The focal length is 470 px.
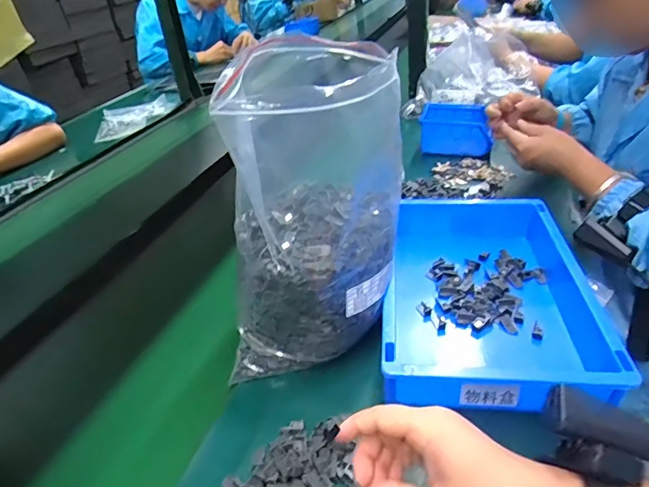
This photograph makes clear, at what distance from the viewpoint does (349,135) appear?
1.593 ft

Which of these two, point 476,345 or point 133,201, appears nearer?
point 476,345

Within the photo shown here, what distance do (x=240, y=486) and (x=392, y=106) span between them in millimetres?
359

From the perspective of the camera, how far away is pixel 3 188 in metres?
1.021

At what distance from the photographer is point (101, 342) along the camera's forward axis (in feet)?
2.077

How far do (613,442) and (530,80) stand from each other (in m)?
0.985

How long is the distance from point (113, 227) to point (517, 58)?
0.986m

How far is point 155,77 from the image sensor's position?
198.4 centimetres

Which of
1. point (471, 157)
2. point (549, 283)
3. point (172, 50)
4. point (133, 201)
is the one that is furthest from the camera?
point (172, 50)

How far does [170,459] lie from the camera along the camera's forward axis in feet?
1.500

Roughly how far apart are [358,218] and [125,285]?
0.379 m

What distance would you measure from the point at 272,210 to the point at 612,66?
647 millimetres

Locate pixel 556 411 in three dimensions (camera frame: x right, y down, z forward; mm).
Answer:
(145, 105, 294)

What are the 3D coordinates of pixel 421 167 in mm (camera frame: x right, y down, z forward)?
(185, -146, 903)

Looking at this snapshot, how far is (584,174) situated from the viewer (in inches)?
26.54

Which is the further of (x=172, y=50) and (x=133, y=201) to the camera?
(x=172, y=50)

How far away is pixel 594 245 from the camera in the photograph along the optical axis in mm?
628

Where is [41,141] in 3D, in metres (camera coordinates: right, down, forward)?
(-0.716, -0.257, 1.194)

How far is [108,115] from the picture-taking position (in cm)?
139.7

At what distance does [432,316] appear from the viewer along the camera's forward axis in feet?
1.754

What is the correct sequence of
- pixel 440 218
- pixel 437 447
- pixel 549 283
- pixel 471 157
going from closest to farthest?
pixel 437 447, pixel 549 283, pixel 440 218, pixel 471 157

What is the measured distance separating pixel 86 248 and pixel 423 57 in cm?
86.2

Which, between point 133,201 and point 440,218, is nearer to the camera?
point 440,218
